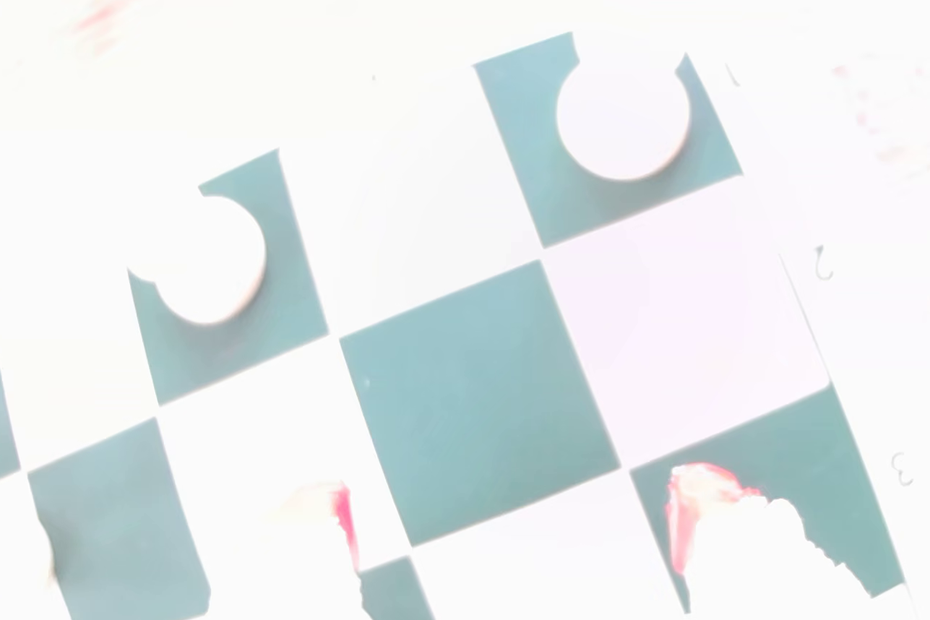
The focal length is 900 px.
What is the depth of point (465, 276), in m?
0.147
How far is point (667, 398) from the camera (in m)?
0.144
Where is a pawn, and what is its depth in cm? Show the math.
Position in the image: (622, 97)
Endpoints: (561, 90), (687, 130)
Span in the image = sqrt((687 - 561)^2 + (130 - 90)^2) = 132 px
True span ≈ 2.2 cm
Depth = focal length * true span / span in the image = 900 * 2.2 / 132 = 15.0 cm
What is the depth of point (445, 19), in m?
0.156
